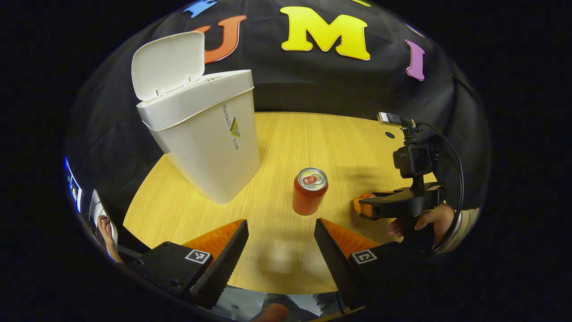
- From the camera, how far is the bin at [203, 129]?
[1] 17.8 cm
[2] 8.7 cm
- 1
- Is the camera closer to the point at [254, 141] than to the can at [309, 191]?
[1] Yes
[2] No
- 2
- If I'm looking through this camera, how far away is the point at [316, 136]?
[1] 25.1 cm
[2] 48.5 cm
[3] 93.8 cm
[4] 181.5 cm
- 2
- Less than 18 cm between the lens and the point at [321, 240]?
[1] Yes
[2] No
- 1
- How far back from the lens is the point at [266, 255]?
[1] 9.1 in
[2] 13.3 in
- 1
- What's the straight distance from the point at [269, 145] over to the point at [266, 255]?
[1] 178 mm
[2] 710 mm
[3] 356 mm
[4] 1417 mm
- 3
